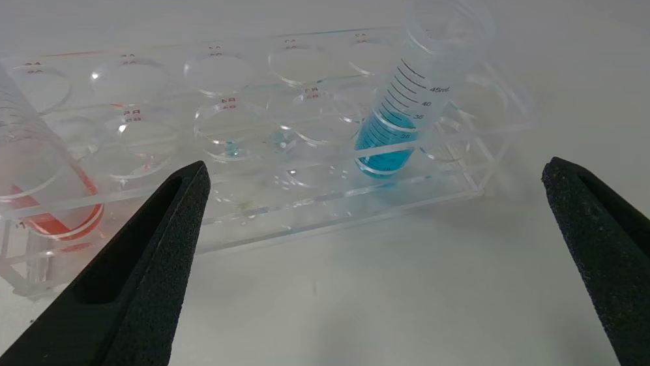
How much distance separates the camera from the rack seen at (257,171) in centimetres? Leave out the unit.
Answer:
24.4
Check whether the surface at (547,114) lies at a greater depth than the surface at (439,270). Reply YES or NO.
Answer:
YES
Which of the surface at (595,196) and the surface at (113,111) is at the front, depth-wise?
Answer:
surface at (595,196)
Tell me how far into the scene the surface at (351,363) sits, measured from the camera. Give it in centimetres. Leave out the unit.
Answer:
19.3
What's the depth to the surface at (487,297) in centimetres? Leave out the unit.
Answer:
21.9
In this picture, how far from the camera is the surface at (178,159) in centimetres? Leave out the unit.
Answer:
25.0
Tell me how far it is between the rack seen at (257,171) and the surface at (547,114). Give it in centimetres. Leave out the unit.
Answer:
22.8
